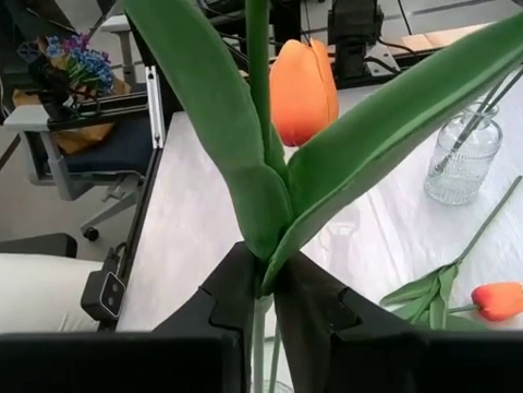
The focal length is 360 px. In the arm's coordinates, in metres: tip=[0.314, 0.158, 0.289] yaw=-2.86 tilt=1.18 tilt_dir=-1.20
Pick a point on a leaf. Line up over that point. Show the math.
Leaf: pixel (179, 34)
Going straight down, the gripper lands at: (263, 259)
Gap right in the image ≈ -0.008 m
Gap up in the image ≈ 0.014 m
Image right, in the arm's axes = (cos(yaw), sin(yaw)) = (cos(-2.86), sin(-2.86)) = (-0.961, -0.278)
Image up, in the arm's axes = (-sin(yaw), cos(yaw)) = (0.278, -0.961)
Move = gap right · image right + gap up · image up = -0.008 · (-0.961, -0.278) + 0.014 · (0.278, -0.961) = (0.012, -0.011) m
Goal = tip + move = (0.314, 0.158) + (0.012, -0.011) = (0.326, 0.147) m
Distance to move = √(0.012² + (-0.011)²) = 0.016 m
Lined up before moving (within 0.02 m)? 0.016 < 0.02, so yes
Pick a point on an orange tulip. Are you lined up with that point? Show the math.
Orange tulip: pixel (499, 296)
Going straight down, the gripper lands at: (263, 259)
Gap right in the image ≈ 0.195 m
Gap up in the image ≈ 0.113 m (measured parallel to the ground, though from here the point appears below the landing spot)
Image right, in the arm's axes = (cos(yaw), sin(yaw)) = (cos(-2.86), sin(-2.86)) = (-0.961, -0.278)
Image up, in the arm's axes = (-sin(yaw), cos(yaw)) = (0.278, -0.961)
Move = gap right · image right + gap up · image up = 0.195 · (-0.961, -0.278) + 0.113 · (0.278, -0.961) = (-0.156, -0.163) m
Goal = tip + move = (0.314, 0.158) + (-0.156, -0.163) = (0.158, -0.005) m
Distance to move = √((-0.156)² + (-0.163)²) = 0.226 m
Lined up (within 0.02 m)? 0.226 ≥ 0.02, so no
